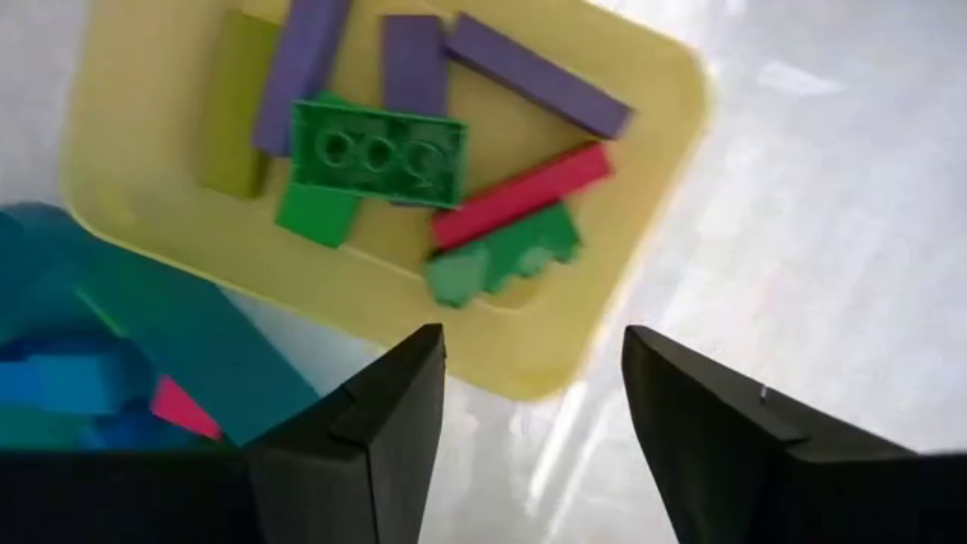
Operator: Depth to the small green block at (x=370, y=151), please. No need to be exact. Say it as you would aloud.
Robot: Eight inches.
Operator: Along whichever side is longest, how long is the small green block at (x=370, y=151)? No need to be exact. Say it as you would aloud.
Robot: Three inches.
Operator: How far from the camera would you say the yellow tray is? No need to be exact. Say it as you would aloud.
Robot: Eight inches.
